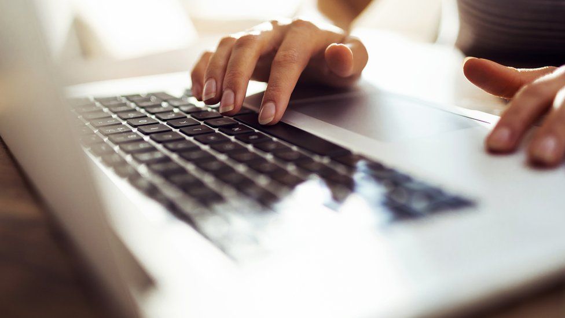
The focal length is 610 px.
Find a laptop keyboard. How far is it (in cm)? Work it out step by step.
Position in the image: (236, 159)
Endpoints: (80, 130), (470, 203)
Size in pixels = sqrt((470 - 80)**2 + (203 - 130)**2) = 397 px
Physical size ~ 22.1 cm
Depth = focal length * physical size / size in pixels = 610 * 22.1 / 397 = 34.0 cm
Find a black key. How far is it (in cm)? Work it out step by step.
Position in the image: (294, 136)
Endpoints: (235, 116), (345, 153)
Size in pixels = sqrt((345 - 235)**2 + (153 - 116)**2) = 116 px
Physical size ~ 7.2 cm
Depth = focal length * physical size / size in pixels = 610 * 7.2 / 116 = 37.9 cm
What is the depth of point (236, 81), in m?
0.451
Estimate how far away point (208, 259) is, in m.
0.261
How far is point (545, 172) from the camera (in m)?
0.319
